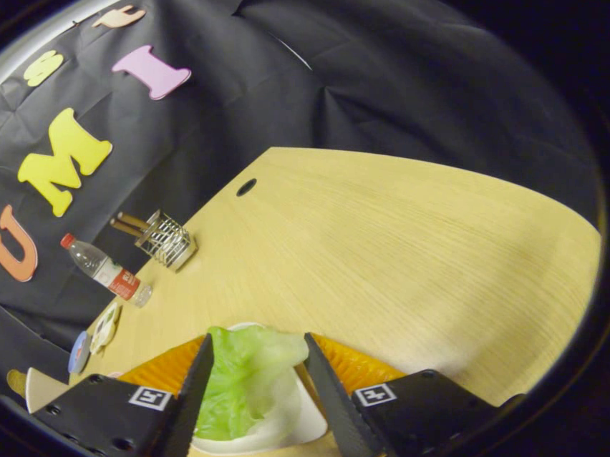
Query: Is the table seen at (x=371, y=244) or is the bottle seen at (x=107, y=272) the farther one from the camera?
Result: The bottle.
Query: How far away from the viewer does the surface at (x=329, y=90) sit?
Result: Around 704 mm.
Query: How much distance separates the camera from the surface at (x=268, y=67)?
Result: Estimated at 630 mm.
